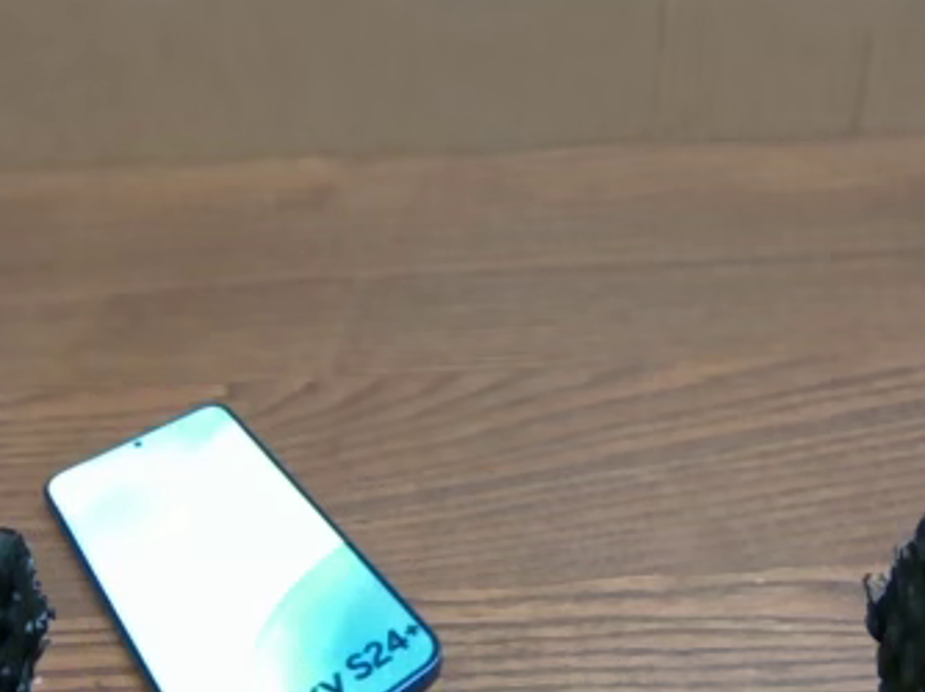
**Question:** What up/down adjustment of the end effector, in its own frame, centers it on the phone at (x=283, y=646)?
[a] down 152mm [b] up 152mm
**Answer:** a

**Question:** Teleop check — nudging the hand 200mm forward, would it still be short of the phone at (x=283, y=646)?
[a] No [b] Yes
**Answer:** a

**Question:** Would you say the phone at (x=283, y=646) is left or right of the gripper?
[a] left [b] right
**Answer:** a

